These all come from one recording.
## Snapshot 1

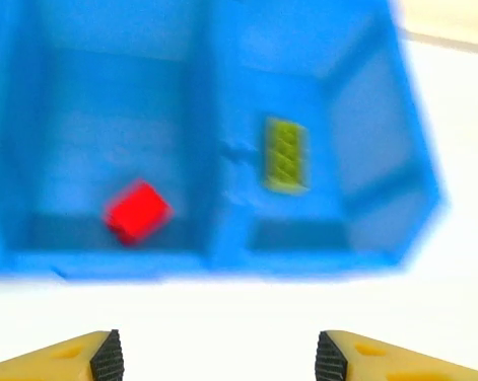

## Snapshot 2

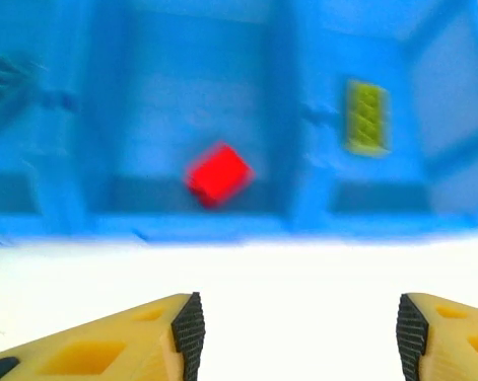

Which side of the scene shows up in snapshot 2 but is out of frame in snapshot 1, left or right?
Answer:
left
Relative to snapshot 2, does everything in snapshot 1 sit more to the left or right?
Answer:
left
